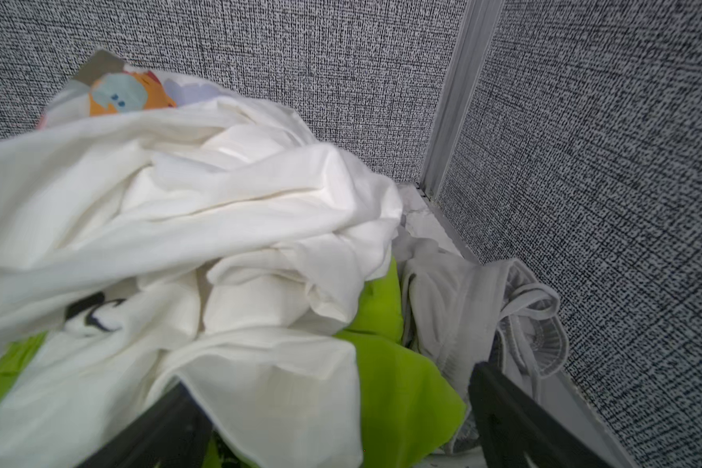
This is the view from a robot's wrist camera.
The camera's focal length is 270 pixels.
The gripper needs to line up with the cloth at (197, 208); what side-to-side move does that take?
left: 5.4 cm
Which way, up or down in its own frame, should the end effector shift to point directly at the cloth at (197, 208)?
up
